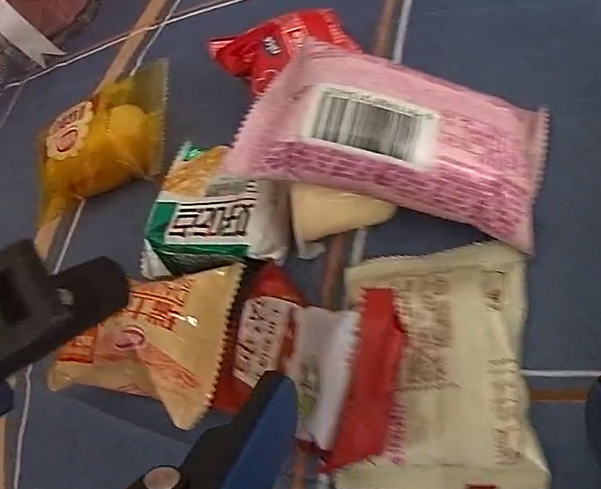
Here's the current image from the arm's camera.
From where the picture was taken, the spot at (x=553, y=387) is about 6 in away.
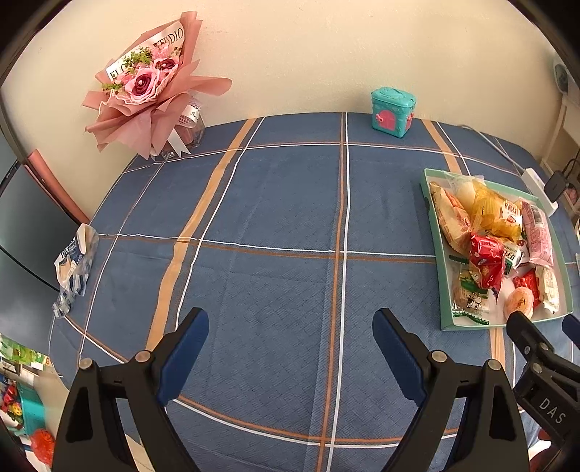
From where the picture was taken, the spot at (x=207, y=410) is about 7 in away.
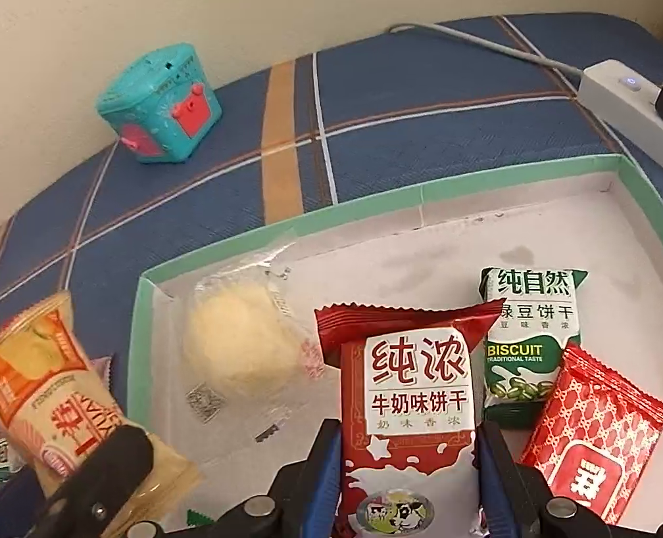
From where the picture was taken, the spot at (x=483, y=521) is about 3 in away.
